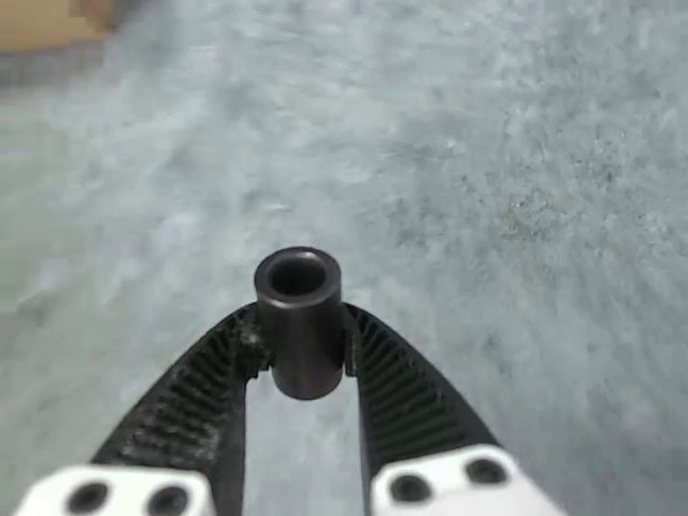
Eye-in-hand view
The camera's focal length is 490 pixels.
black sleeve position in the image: [300, 316]
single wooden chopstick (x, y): Not in the image
